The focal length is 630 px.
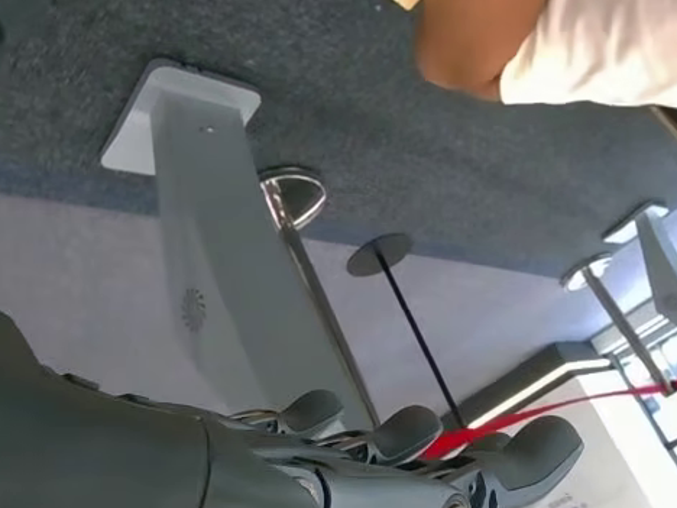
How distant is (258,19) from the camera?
1.386 metres

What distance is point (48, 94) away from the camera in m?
1.349

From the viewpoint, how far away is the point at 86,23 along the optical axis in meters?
1.247

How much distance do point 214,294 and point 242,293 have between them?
2.03 inches

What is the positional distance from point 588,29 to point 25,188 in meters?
1.401

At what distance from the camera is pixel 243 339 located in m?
1.145

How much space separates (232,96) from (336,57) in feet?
0.892

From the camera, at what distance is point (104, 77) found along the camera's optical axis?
53.69 inches

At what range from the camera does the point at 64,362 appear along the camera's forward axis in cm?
219.7

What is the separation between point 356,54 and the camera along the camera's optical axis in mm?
1574

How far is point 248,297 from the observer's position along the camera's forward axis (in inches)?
47.95

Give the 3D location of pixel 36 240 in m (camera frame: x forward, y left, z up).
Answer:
(1.679, 0.775, 0.031)

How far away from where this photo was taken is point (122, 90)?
4.614ft

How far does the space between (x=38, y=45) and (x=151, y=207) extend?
22.44 inches

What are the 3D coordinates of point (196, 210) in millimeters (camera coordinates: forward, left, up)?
(1284, 282, 85)

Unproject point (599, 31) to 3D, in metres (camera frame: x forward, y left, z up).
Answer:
(0.463, -0.197, 0.167)

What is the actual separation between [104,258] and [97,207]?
22.1cm

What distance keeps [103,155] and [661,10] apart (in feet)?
4.314
